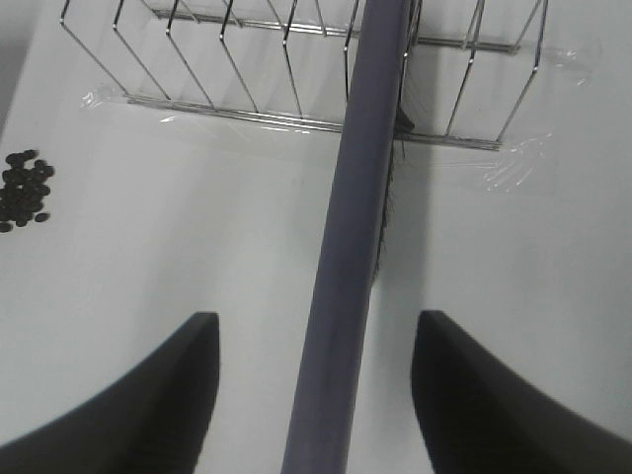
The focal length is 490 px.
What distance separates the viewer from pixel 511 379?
0.287 feet

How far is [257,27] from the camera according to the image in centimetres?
42.1

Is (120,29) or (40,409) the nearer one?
(40,409)

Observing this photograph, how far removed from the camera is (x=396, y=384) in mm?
348

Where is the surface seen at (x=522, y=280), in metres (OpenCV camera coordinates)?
(0.147, 0.043, 0.355)

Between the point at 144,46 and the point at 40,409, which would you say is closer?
the point at 40,409

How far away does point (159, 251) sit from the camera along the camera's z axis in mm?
385

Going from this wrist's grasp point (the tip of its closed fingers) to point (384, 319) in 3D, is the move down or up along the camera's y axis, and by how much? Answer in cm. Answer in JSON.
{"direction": "down", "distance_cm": 4.1}

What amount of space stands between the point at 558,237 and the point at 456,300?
0.086m

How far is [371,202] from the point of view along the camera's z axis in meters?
0.257

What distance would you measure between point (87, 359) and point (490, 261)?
307 mm

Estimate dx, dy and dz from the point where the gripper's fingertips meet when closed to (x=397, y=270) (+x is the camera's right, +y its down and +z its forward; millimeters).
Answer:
(60, 6, 244)

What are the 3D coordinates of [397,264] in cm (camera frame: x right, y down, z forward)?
(6.0, 3.3, 36.6)

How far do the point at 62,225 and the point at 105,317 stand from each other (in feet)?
0.272

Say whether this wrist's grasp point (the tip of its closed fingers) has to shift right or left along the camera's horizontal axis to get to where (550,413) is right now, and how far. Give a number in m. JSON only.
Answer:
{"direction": "right", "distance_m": 0.036}

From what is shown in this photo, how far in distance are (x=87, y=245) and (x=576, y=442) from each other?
388 mm

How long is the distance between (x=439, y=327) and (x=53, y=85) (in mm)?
424

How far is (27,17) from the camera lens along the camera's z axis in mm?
438

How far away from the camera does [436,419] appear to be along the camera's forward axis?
0.103 m

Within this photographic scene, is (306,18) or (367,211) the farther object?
(306,18)

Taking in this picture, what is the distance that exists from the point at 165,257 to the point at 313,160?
138 millimetres

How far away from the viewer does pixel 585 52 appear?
0.386 meters

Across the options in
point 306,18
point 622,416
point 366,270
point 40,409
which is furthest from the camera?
point 306,18

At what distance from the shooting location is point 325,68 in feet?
1.333

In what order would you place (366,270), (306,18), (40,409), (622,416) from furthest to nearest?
(306,18) > (40,409) > (622,416) > (366,270)

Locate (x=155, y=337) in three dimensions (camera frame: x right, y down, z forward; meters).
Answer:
(-0.120, 0.088, 0.372)

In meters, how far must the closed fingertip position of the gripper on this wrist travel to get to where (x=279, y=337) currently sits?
0.250
